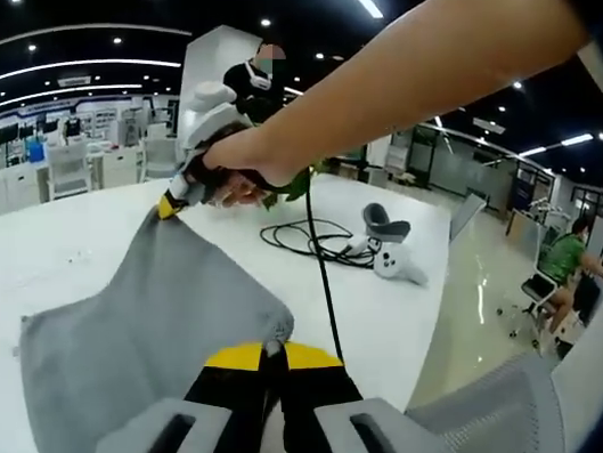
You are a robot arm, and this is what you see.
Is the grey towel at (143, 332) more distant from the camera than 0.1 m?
yes
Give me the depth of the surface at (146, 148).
2.16 m, roughly.
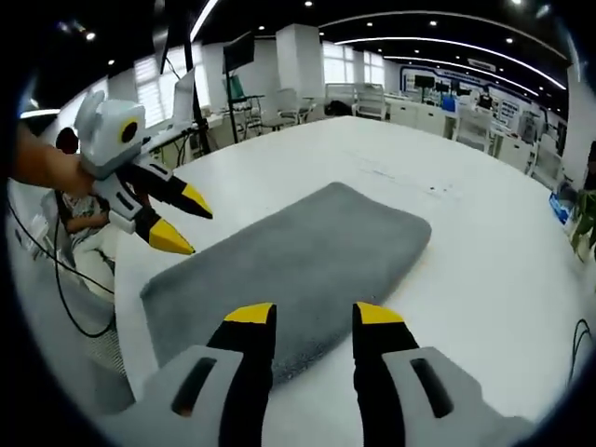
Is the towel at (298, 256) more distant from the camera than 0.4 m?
no
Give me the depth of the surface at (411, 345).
0.06 m, roughly.
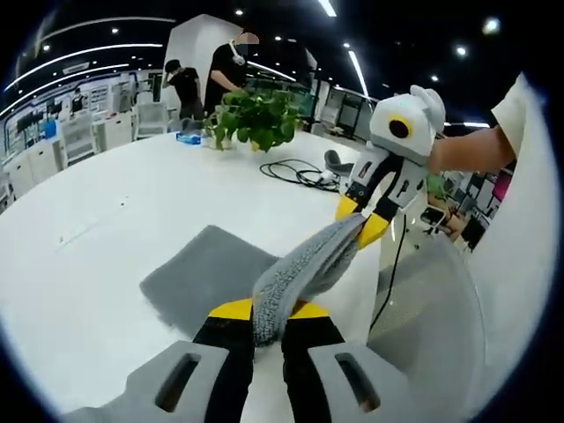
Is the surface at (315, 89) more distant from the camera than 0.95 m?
yes
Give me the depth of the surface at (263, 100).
0.59 m, roughly.
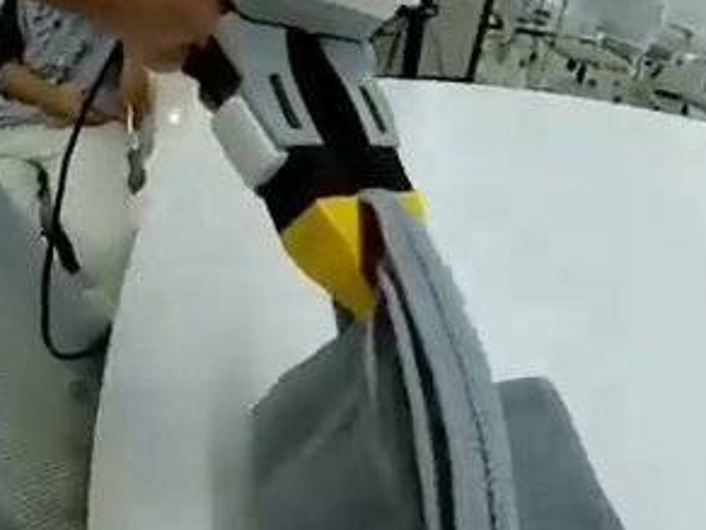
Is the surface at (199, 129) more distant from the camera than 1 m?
no
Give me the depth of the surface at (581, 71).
2.96 m, roughly.
